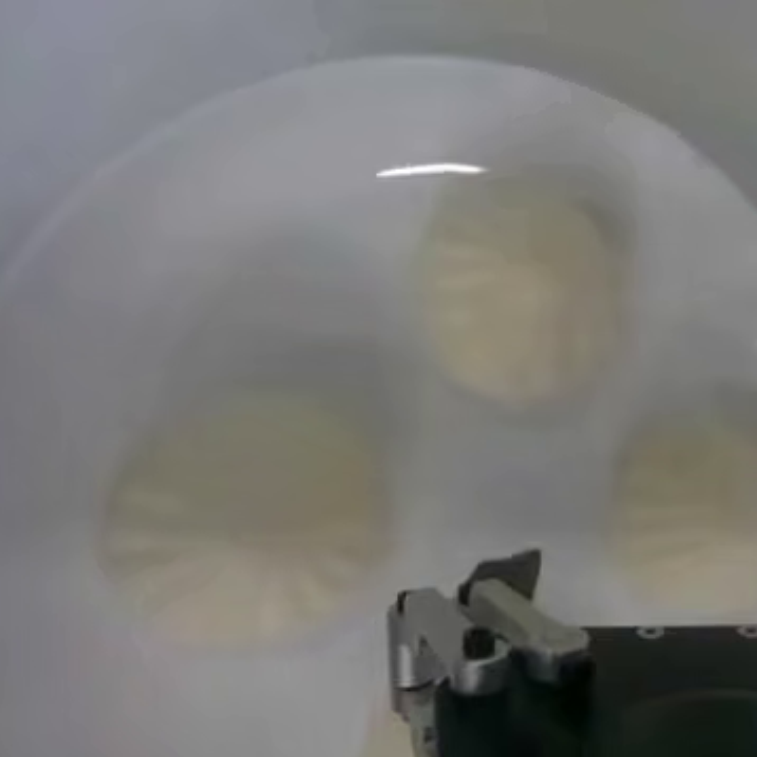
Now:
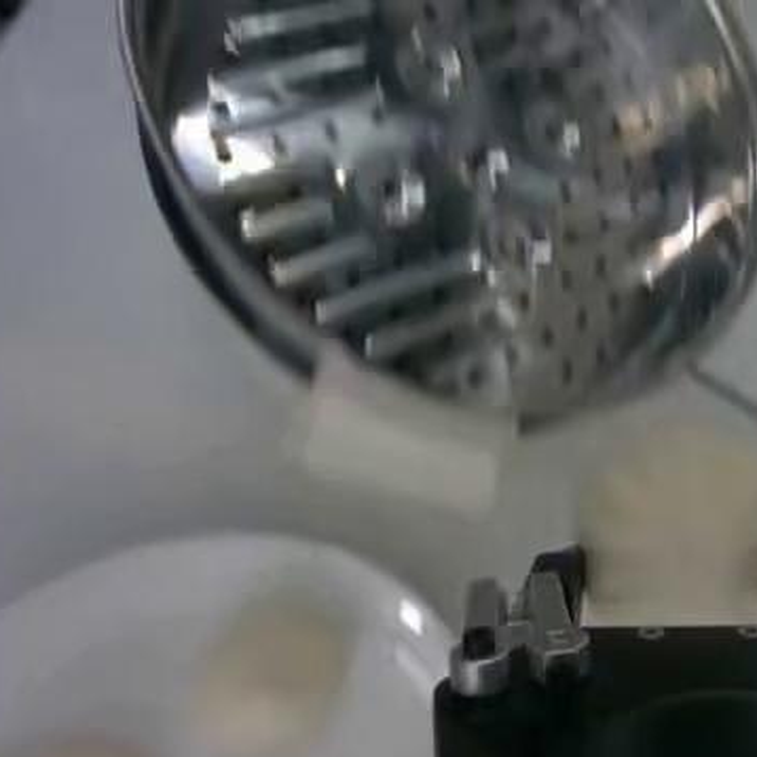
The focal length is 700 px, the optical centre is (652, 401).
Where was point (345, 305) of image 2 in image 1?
out of view
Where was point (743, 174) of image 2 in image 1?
out of view
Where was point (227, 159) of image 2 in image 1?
out of view
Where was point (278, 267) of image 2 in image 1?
out of view
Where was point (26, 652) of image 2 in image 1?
[173, 269]
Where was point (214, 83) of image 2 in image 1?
out of view
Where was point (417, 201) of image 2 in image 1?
out of view
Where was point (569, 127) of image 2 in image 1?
out of view
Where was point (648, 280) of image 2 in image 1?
out of view
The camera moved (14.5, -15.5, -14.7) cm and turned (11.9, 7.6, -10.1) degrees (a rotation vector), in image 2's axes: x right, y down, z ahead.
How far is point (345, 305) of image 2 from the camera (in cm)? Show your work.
In image 1: out of view, so can't triangulate
Estimated depth ≈ 33.2 cm
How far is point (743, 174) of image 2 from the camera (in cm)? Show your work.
In image 1: out of view, so can't triangulate
Estimated depth ≈ 39.0 cm
